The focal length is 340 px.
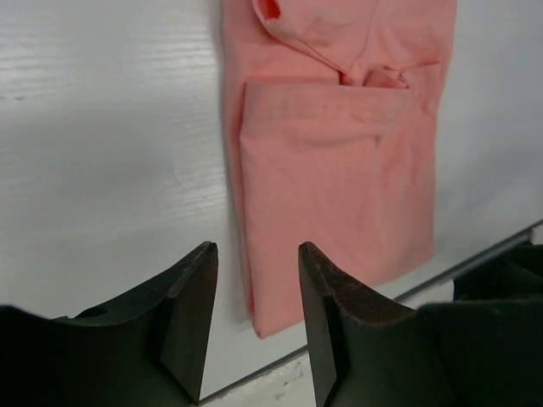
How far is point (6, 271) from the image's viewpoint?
0.180m

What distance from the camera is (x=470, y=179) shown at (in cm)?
39.8

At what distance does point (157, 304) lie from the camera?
0.254 ft

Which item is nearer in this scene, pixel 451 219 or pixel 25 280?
pixel 25 280

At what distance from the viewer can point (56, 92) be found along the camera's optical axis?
0.173 meters

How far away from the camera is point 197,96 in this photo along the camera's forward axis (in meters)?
0.210

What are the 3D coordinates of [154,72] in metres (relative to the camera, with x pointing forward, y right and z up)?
(0.195, -0.068, 0.075)

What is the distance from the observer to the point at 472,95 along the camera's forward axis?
36.0 centimetres

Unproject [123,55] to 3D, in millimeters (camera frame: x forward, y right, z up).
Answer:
(185, -81, 81)

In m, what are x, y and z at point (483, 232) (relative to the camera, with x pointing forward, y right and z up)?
(0.445, 0.282, -0.038)

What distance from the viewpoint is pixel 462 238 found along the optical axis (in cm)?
42.1

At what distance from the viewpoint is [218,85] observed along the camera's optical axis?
21.6cm

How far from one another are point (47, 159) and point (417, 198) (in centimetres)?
28.6

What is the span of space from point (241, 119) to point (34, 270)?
5.92 inches

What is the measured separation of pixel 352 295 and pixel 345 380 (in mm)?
25

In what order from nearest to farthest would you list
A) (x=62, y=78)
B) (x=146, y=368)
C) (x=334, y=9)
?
1. (x=146, y=368)
2. (x=62, y=78)
3. (x=334, y=9)

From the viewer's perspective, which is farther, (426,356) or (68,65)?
(68,65)

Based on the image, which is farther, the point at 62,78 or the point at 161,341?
the point at 62,78

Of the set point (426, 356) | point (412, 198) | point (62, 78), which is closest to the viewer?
point (426, 356)

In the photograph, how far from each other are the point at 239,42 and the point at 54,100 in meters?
0.109

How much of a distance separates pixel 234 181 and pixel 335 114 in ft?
0.286

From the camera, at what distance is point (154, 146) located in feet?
0.669

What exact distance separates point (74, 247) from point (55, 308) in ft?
0.127
